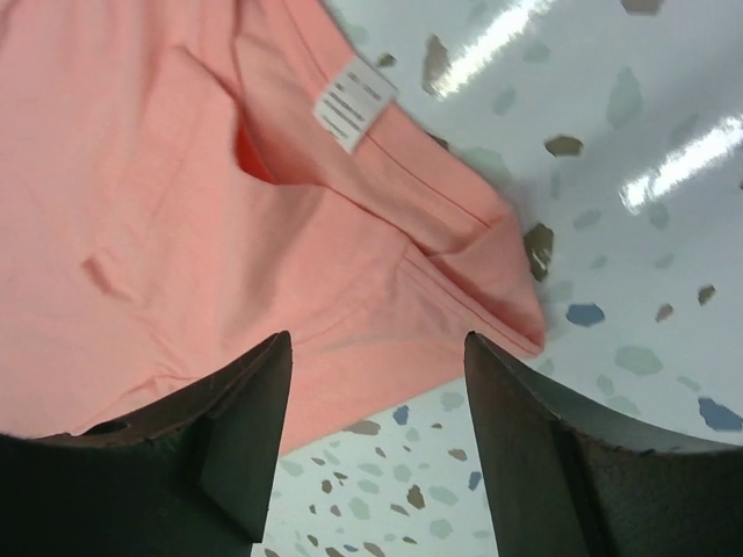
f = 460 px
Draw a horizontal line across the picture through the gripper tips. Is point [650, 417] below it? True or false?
true
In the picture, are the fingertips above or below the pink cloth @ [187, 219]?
below
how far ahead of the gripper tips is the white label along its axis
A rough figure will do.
4 inches
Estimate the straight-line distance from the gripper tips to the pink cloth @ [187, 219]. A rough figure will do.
7 inches
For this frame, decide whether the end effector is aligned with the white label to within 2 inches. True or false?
true
